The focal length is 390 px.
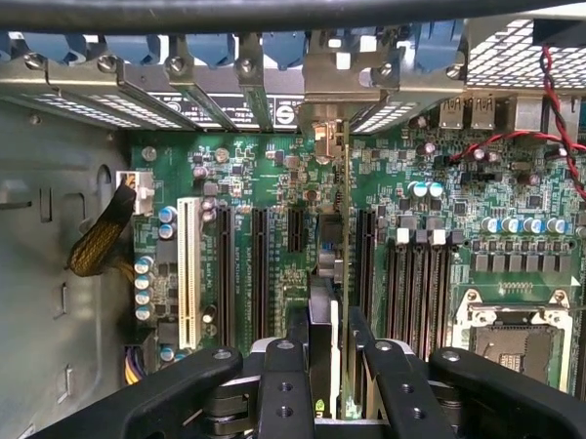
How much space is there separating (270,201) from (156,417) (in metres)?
0.153

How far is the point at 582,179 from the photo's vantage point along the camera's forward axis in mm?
228

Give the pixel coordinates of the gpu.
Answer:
(323, 316)

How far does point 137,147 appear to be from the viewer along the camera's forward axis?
22.2 centimetres

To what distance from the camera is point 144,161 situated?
0.729 ft

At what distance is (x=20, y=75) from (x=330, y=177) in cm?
15.4

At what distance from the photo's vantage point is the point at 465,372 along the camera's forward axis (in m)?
0.096

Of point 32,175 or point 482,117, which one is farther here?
point 482,117

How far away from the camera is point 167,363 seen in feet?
0.748

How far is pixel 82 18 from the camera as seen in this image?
6.9 cm

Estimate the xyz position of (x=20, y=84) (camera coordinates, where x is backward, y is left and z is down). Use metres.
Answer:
(-0.112, 0.080, -0.040)

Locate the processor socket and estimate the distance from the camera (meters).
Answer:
[513,331], 0.234 meters

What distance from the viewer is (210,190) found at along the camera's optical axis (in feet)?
0.730

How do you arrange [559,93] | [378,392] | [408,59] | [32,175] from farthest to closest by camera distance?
[559,93], [32,175], [408,59], [378,392]

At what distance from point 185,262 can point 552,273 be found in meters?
0.221

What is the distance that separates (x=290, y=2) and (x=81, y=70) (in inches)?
2.85

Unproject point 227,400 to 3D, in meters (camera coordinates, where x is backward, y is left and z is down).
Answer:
(-0.097, 0.017, 0.046)

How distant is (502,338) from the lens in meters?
0.234

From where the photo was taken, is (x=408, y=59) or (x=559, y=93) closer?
(x=408, y=59)
